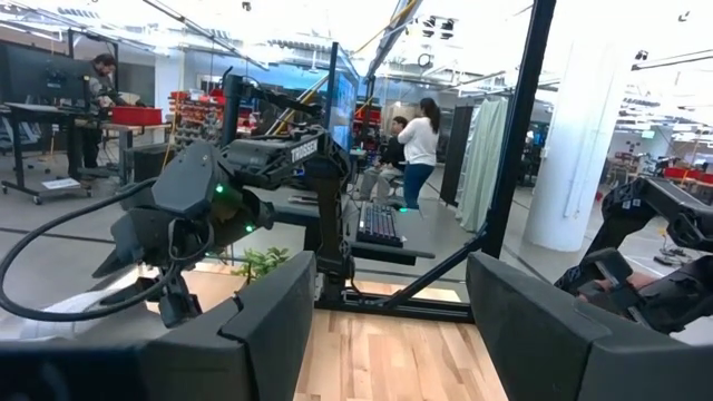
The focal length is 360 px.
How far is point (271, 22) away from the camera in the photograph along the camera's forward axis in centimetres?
496.4

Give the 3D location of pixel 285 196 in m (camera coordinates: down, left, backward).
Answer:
(-0.029, 0.277, -1.353)

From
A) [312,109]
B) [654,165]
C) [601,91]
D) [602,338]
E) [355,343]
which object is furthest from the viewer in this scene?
[654,165]

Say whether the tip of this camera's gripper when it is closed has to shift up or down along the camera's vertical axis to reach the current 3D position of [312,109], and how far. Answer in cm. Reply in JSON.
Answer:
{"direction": "up", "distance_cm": 39.0}

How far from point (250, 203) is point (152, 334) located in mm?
211

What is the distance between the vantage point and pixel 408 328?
0.864m

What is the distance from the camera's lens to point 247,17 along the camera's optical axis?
194.68 inches

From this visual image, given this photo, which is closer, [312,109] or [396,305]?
[396,305]

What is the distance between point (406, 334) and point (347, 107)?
2.870 feet

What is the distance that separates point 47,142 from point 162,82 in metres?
1.652

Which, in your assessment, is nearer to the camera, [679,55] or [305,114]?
[305,114]

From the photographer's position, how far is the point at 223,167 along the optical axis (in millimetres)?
372

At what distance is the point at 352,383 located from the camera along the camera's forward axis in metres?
0.660

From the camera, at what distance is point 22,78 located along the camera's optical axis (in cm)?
363.1

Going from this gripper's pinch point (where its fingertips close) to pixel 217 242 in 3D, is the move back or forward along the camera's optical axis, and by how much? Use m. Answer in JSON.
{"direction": "forward", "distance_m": 0.287}

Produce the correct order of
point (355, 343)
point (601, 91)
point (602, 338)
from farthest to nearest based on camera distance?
point (601, 91) > point (355, 343) > point (602, 338)

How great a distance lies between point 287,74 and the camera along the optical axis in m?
5.298

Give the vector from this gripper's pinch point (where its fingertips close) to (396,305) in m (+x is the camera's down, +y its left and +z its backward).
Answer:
(0.239, -0.083, -0.808)

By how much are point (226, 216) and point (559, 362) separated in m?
0.378

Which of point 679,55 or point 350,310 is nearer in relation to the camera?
point 350,310

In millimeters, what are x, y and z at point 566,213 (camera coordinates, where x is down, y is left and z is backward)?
(105, -2390, -4141)

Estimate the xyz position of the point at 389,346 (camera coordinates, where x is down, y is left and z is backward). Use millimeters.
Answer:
(310, -65, -782)

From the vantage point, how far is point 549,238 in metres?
4.279

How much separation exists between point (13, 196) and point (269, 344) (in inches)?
202.97

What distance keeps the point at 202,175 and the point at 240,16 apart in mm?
5460

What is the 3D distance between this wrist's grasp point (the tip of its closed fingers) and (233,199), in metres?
0.315

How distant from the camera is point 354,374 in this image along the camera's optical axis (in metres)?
0.684
